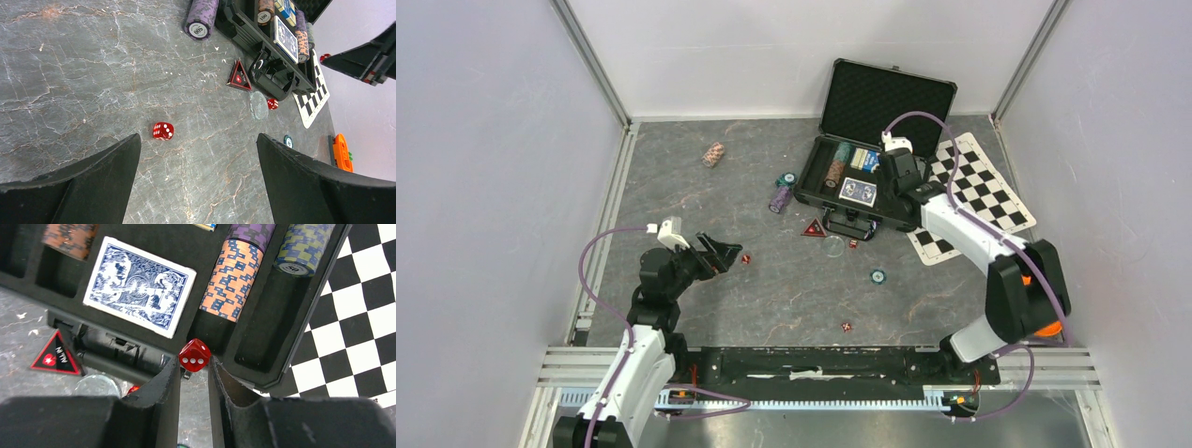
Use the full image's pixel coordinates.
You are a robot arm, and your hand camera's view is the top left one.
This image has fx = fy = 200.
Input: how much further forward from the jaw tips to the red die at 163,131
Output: 1.8 inches.
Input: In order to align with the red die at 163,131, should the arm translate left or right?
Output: Left.
